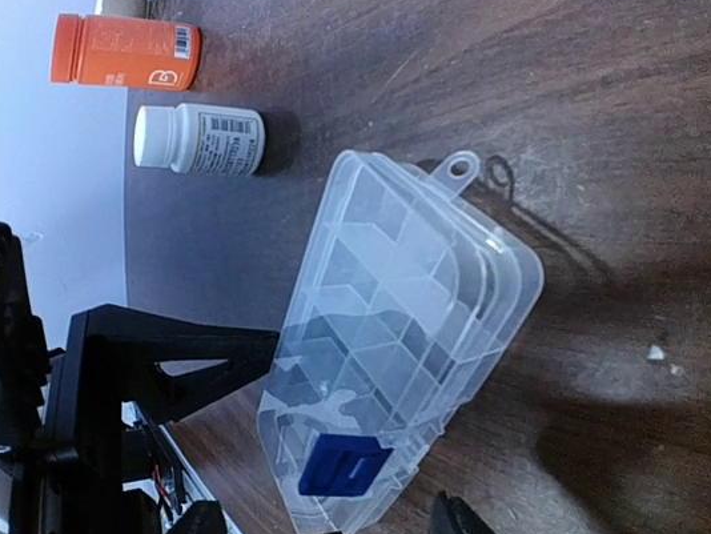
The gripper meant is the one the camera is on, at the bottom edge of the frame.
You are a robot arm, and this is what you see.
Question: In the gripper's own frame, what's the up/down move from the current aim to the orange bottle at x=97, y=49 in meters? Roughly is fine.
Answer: 0.13 m up

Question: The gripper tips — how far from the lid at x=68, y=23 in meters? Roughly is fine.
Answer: 0.32 m

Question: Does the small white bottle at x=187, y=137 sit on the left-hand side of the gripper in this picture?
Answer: yes

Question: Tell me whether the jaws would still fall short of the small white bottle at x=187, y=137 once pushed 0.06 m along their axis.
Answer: yes

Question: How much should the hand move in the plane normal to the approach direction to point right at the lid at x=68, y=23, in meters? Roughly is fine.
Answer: 0.17 m to the left / 0.15 m up

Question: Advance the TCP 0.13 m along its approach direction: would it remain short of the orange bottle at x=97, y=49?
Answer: yes

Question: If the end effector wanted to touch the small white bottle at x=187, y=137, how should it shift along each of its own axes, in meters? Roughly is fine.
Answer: 0.06 m to the left / 0.07 m up / 0.14 m forward

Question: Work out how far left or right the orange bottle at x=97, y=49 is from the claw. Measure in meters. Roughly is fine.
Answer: 0.15 m to the left

